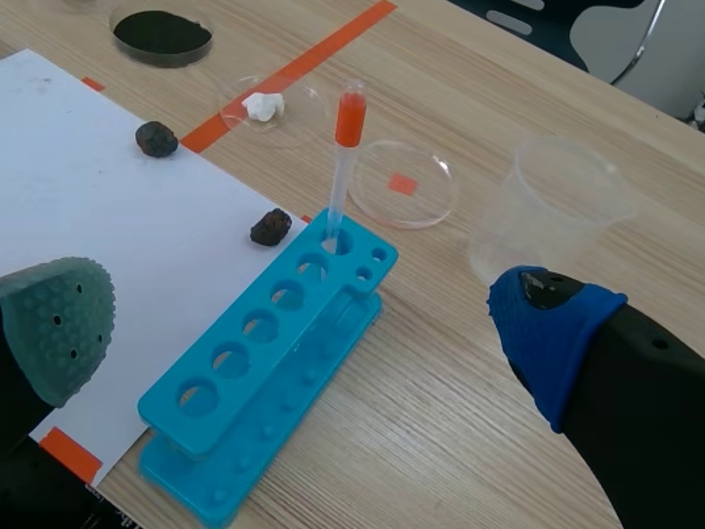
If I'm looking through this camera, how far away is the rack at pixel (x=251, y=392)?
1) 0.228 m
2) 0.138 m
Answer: 1
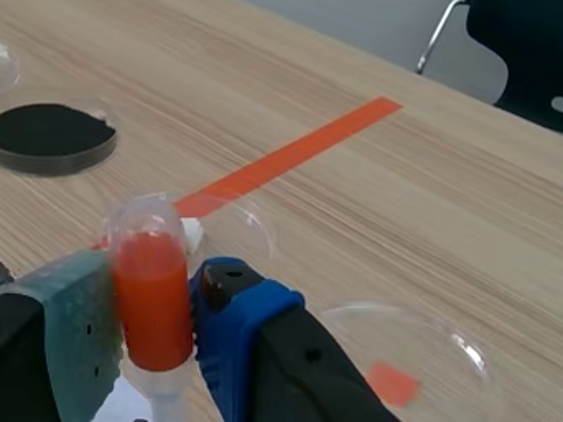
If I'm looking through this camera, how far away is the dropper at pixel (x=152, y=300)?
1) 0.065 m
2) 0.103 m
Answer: 2
